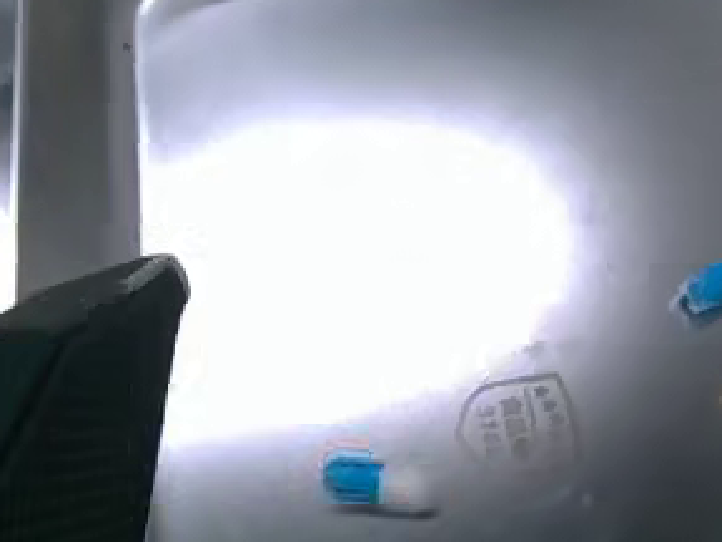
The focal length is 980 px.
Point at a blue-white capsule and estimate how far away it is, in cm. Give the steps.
Location: (357, 480)
Edge pixels: (325, 475), (429, 492)
Size in the image = √((429 − 325)² + (492 − 475)²) = 105 px
Actual size ≈ 2.0 cm
Depth = focal length × actual size ÷ size in the image = 980 × 2.0 ÷ 105 = 18.7 cm
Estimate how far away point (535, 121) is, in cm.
22.4
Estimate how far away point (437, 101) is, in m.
0.225
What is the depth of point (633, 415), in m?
0.194
